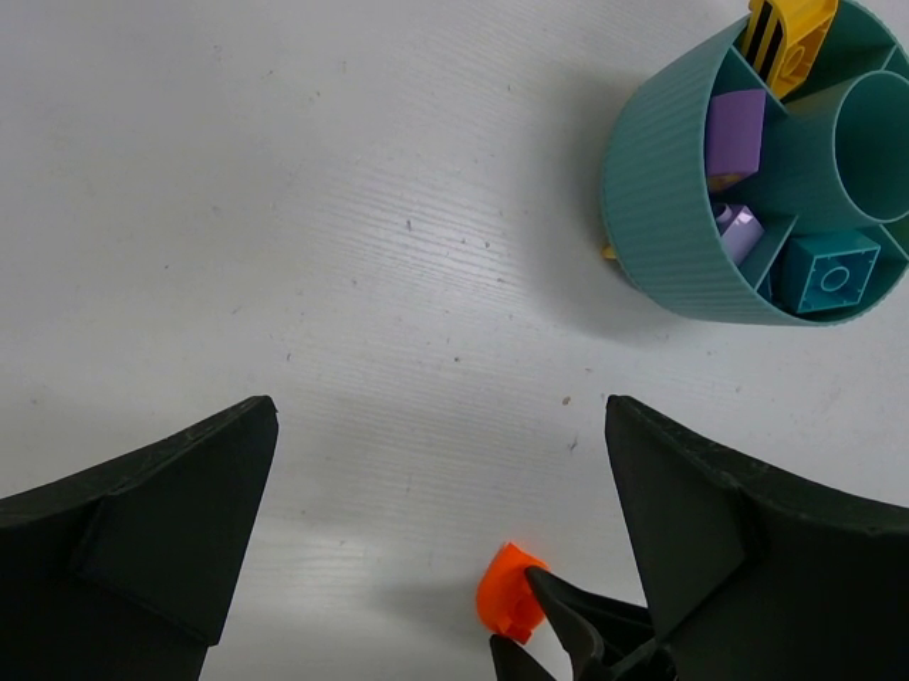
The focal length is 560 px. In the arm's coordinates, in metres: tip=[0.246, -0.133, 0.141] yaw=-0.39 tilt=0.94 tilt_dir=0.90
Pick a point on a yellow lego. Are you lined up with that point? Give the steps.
Yellow lego: pixel (787, 29)
Where the gripper would land if lowered straight down: (351, 380)
Gap right in the image ≈ 0.154 m
Gap up in the image ≈ 0.142 m
Image right, in the arm's axes = (cos(yaw), sin(yaw)) = (cos(-0.39), sin(-0.39)) = (0.925, -0.380)
Image up, in the arm's axes = (-sin(yaw), cos(yaw)) = (0.380, 0.925)
Move = gap right × image right + gap up × image up = 0.154 × (0.925, -0.380) + 0.142 × (0.380, 0.925) = (0.196, 0.073) m
New position = tip + move = (0.246, -0.133) + (0.196, 0.073) = (0.442, -0.060) m
Distance to move = √(0.196² + 0.073²) = 0.209 m
Lined up (within 0.02 m)? 0.209 ≥ 0.02, so no
